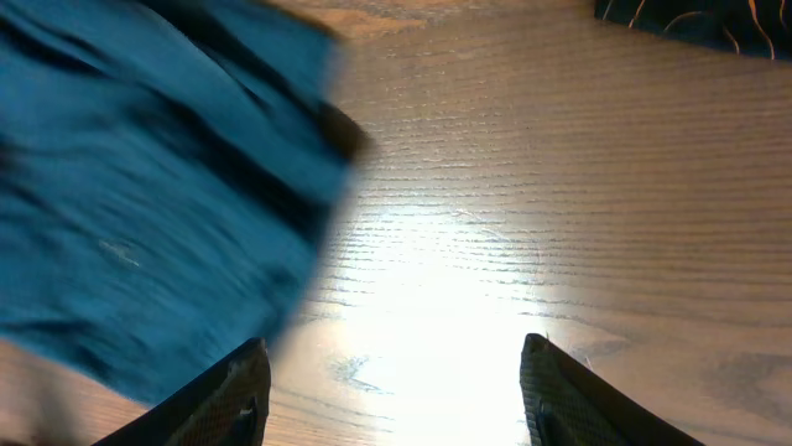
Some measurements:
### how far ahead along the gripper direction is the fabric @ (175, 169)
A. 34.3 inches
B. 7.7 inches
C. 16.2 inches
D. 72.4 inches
B

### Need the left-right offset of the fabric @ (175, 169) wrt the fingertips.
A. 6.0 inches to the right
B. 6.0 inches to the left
B

